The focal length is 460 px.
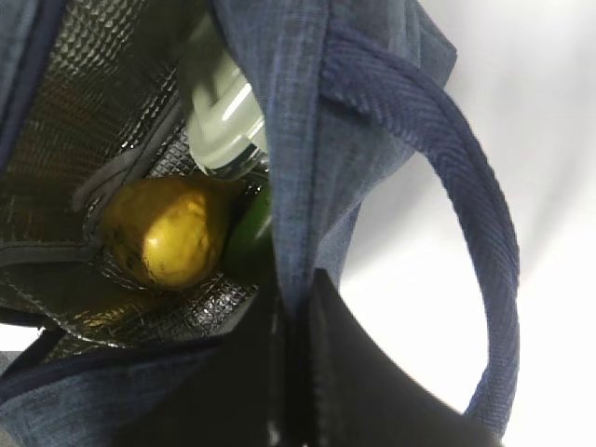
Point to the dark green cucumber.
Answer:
[250,237]

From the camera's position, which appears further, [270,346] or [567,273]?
[567,273]

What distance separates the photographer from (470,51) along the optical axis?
265 millimetres

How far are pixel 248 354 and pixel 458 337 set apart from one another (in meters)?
0.208

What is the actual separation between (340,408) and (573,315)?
22.4 centimetres

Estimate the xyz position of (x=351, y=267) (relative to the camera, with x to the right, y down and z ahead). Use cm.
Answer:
(3.2, 3.8, 28.3)

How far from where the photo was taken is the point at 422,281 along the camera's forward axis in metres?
0.268

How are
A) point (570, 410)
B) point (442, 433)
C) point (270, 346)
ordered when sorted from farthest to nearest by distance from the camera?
point (570, 410) → point (270, 346) → point (442, 433)

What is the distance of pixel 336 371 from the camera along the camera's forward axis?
0.243ft

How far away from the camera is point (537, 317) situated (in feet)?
0.801

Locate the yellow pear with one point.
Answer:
(169,242)

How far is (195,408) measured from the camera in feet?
0.210

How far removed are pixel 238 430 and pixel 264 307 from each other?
3.8cm

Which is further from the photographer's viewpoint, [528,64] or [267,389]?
[528,64]

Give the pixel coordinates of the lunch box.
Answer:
(224, 112)

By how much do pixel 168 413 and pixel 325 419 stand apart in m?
0.021

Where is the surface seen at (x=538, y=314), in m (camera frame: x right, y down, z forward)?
(0.126, 0.057, 0.244)

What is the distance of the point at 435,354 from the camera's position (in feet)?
0.856

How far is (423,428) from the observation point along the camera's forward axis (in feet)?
0.190

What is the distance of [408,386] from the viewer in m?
0.070
